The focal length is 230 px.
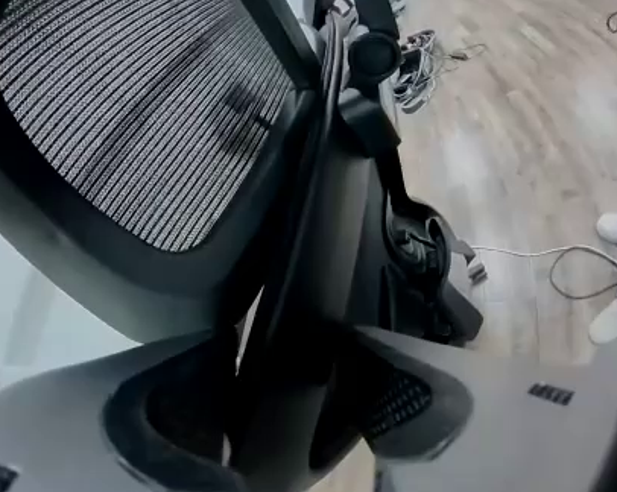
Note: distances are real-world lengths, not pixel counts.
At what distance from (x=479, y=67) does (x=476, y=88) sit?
212mm

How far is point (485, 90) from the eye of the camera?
3.361 ft

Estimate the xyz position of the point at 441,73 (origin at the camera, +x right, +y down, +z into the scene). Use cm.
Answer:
(101.0, -120.7, 127.5)

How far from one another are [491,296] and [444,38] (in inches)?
78.10

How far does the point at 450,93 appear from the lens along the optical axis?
3.933 ft

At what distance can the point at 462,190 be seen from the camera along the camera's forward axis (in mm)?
1034

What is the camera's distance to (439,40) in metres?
1.329

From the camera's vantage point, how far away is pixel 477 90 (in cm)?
105.9

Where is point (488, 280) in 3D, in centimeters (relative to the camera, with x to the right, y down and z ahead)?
(73.9, 16.1, 83.7)

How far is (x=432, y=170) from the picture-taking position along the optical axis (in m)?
1.185

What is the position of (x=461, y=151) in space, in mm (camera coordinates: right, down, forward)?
(855, -492, 1084)

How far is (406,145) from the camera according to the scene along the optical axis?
4.477 feet

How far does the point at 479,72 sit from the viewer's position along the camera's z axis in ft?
3.485

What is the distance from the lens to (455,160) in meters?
1.100
